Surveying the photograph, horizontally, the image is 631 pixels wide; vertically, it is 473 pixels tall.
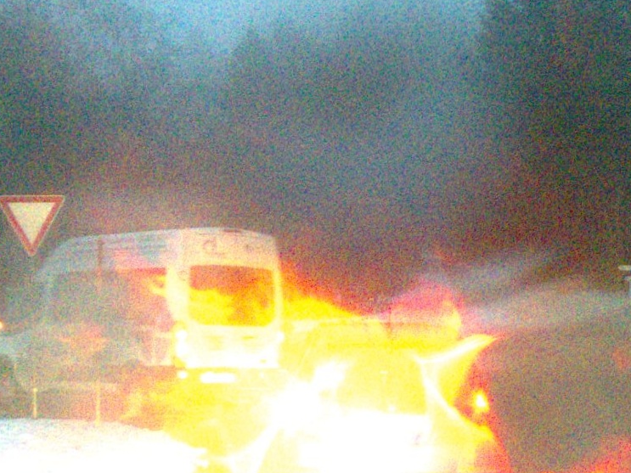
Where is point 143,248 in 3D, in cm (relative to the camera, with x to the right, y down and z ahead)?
(-250, 17, 2027)

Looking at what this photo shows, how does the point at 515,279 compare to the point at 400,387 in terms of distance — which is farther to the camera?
the point at 515,279

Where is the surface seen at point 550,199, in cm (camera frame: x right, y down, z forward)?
(896, -139, 5192)

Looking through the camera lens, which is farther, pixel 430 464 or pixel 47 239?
pixel 47 239

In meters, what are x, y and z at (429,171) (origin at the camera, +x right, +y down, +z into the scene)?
(4.67, -2.51, 56.20)

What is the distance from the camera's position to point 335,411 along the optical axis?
9452 millimetres

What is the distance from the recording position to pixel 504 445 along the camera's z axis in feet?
31.1

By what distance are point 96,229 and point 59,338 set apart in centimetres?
448

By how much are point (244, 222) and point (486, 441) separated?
35.2 feet

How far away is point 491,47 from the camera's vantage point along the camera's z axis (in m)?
54.4

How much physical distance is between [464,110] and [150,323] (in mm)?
37612

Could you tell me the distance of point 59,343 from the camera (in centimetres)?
2179

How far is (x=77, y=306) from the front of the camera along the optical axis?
17.8 m

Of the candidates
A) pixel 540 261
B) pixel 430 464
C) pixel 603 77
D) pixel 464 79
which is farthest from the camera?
pixel 464 79

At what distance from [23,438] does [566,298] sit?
41401mm

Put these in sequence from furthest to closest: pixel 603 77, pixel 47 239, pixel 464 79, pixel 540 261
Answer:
1. pixel 464 79
2. pixel 540 261
3. pixel 603 77
4. pixel 47 239

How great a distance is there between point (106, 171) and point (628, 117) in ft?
121

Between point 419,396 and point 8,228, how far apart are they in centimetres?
949

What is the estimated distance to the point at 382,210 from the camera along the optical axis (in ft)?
31.3

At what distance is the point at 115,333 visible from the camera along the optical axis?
20.5 metres

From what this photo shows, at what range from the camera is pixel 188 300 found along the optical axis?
19299 millimetres

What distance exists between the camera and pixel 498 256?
5207 cm
